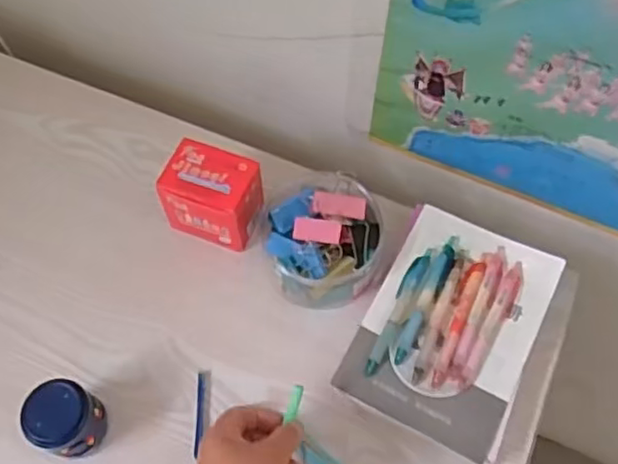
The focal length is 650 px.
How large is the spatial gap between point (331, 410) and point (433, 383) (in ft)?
0.31

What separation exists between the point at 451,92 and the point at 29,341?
46.9 cm

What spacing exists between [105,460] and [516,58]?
1.639ft

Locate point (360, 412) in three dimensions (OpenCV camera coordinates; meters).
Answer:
(0.047, 0.165, 0.601)

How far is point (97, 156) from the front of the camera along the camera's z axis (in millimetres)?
724

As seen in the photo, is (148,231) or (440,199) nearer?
(148,231)

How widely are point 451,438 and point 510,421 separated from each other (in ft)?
0.21

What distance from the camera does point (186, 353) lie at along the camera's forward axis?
626mm

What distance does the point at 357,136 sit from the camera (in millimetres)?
761

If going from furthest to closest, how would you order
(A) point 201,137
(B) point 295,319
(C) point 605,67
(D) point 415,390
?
(A) point 201,137, (B) point 295,319, (D) point 415,390, (C) point 605,67

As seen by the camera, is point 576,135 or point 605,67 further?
point 576,135

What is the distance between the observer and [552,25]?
1.664ft

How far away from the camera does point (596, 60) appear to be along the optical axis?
1.696 ft

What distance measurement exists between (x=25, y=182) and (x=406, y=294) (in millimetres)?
429

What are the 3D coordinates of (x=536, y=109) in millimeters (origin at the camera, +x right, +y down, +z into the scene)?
(204, -110, 591)

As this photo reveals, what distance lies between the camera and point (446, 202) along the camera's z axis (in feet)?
2.52

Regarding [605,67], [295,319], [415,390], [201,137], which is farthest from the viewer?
[201,137]

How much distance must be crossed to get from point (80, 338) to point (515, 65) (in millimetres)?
472

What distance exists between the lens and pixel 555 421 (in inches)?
42.96

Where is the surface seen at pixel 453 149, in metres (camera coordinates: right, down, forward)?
(0.151, -0.086, 0.687)

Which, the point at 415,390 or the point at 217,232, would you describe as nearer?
the point at 415,390

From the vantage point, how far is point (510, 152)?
25.76 inches

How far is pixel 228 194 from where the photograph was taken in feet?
2.00
